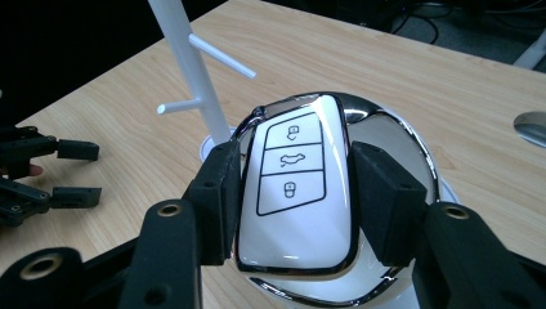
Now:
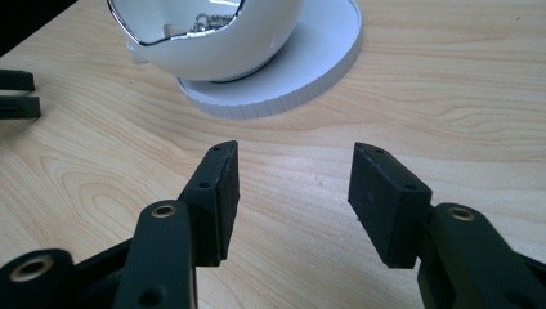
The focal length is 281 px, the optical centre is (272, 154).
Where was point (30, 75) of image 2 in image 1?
[97, 148]
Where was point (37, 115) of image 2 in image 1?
[96, 204]
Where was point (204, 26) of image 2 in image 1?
hidden
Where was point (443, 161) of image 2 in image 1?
out of view
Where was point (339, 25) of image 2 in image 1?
hidden
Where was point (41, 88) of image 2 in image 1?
[103, 159]
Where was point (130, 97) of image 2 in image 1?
hidden
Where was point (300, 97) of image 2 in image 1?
out of view
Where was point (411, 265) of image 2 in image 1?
on the gripper
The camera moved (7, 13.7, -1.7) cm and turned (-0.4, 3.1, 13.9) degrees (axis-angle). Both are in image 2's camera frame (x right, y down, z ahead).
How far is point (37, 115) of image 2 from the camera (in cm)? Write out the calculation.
Same point in image 1: (96, 204)
Lens distortion: small
Corrected for the turn = (96, 204) rotated by (0.4, -3.1, -13.9) degrees = (92, 248)
Shift in y = 248 - 115 = 133 px
Pixels from centre = 248 - 154 = 94 px
Depth = (focal length * move down - pixels from centre * move ahead) / shift = (281 * 13.7 - 94 * (-1.7)) / 133 = (3849.7 - (-159.8)) / 133 = 4009.5 / 133 = 30.1 cm
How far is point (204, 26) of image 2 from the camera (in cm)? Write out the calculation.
Same point in image 1: hidden, so can't triangulate
Depth: about 24.3 cm
